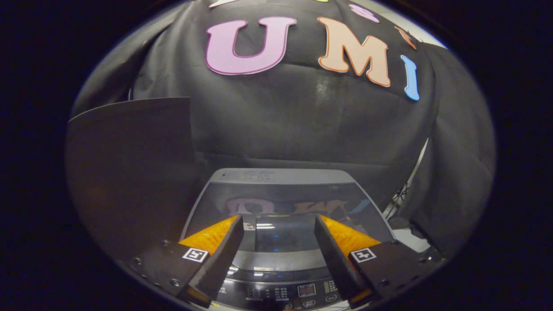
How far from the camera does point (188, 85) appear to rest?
30.0 centimetres

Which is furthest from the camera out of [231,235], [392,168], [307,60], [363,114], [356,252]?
[392,168]

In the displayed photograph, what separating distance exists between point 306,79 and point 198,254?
404mm

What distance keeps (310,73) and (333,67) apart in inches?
2.76

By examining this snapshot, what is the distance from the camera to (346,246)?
0.257 ft

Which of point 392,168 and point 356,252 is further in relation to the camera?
point 392,168

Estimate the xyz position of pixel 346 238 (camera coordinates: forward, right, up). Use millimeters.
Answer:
(90, 55, -76)

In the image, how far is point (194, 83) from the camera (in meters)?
0.30

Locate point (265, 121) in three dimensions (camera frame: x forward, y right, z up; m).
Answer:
(0.361, -0.027, 0.097)

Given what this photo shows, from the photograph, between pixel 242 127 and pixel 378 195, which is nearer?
pixel 242 127

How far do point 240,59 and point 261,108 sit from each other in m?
0.16

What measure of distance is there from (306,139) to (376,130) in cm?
23.2

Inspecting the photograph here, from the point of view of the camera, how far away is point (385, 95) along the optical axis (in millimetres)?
328

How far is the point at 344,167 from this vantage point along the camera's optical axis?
0.43 meters

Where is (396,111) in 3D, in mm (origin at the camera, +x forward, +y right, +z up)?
(348, 391, 175)

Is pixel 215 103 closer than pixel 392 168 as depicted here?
Yes

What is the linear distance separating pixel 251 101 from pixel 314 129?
0.18 m

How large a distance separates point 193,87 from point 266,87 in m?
0.20

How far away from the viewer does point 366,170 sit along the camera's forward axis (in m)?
0.44

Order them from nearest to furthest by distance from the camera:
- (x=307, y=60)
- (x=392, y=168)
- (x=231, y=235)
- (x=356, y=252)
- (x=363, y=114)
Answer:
(x=356, y=252) < (x=231, y=235) < (x=307, y=60) < (x=363, y=114) < (x=392, y=168)

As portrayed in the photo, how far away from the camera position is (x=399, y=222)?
70.7cm

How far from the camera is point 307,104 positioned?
1.134ft

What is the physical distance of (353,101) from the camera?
342 millimetres
